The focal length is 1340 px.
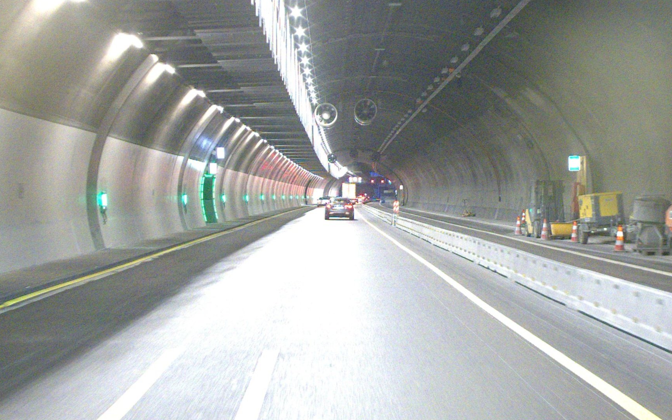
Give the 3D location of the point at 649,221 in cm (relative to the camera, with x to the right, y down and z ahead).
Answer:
(913, 33, 3901)

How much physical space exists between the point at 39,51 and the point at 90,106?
6807mm

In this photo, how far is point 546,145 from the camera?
6602 cm

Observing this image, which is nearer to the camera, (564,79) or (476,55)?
(564,79)

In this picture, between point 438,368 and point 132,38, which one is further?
point 132,38

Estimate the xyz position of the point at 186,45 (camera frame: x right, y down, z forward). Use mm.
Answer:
(-3624, -3972, 32515)

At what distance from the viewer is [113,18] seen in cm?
2709

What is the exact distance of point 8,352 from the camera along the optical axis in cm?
1266

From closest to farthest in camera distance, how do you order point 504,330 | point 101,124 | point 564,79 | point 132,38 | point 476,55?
point 504,330, point 132,38, point 101,124, point 564,79, point 476,55

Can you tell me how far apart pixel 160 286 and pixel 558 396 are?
1220 centimetres

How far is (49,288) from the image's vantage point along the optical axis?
67.9 feet

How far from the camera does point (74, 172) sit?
3093cm

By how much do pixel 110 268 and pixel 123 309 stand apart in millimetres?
9093

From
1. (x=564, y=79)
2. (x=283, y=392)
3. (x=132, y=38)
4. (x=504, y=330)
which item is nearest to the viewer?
(x=283, y=392)

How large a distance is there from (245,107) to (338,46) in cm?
474

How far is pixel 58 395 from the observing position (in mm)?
10072

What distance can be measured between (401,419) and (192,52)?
84.6 ft

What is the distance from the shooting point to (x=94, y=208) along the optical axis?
110 feet

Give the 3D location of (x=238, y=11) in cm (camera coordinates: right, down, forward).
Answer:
(-199, -402, 2732)

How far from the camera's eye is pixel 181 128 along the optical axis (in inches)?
1820

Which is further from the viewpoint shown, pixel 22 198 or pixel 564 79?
pixel 564 79

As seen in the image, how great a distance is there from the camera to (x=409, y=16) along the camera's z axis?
50.0 metres

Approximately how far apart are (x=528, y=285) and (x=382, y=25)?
30942 millimetres
